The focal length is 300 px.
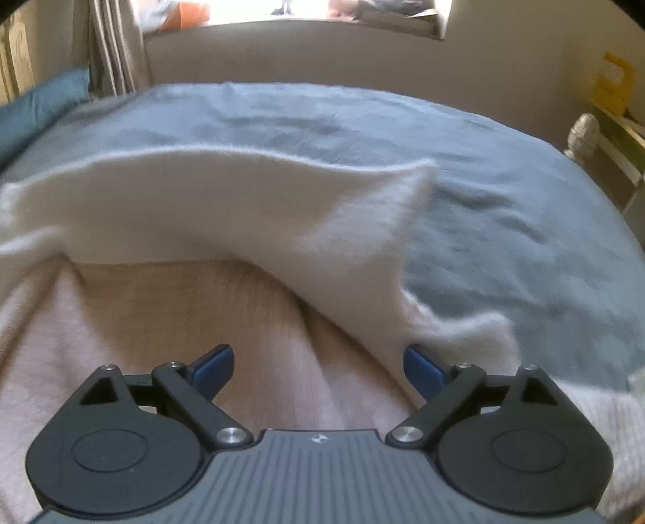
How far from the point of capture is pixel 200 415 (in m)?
0.066

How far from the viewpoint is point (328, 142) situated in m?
0.419

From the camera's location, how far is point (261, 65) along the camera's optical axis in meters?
1.063

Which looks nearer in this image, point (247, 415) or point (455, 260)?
point (247, 415)

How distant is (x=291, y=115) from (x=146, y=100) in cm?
39.3

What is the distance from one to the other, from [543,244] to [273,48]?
127.4cm

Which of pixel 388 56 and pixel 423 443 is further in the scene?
pixel 388 56

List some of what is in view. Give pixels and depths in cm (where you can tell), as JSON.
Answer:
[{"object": "teal pillow", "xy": [36, 108]}, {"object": "blue-grey bedspread", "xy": [503, 193], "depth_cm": 38.5}, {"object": "bedpost", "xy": [581, 133]}]

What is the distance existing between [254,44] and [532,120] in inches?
49.88

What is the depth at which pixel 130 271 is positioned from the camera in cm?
22.0

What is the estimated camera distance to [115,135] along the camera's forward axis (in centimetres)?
42.1

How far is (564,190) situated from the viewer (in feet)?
1.455

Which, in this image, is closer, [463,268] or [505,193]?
[463,268]

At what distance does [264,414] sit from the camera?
0.166 m

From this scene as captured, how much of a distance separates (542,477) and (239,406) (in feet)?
0.550

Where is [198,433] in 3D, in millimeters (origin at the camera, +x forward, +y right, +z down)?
(63, -32, 38)

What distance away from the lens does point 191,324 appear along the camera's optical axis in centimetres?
20.4

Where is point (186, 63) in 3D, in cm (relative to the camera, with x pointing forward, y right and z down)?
(106.3, -67.4, -104.3)
